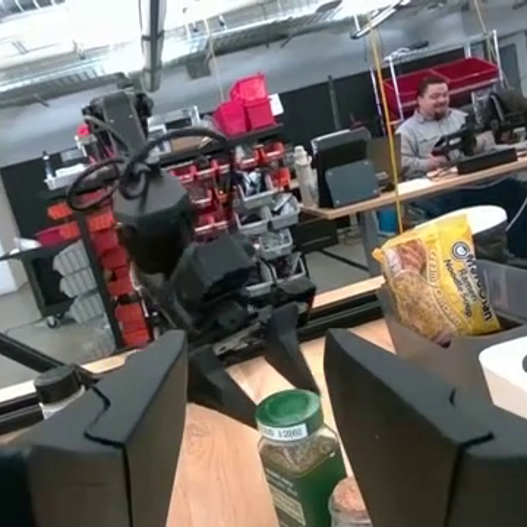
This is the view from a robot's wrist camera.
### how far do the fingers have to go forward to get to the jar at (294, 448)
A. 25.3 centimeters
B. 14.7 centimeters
B. 14.7 centimeters

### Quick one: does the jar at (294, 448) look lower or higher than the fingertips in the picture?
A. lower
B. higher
A. lower

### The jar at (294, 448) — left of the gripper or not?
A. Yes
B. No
B. No

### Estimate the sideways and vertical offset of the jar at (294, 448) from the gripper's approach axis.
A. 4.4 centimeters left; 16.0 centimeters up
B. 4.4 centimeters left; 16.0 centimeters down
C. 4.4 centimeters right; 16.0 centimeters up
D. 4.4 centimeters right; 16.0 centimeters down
D. 4.4 centimeters right; 16.0 centimeters down

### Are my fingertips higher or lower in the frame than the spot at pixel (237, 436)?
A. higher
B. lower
A. higher

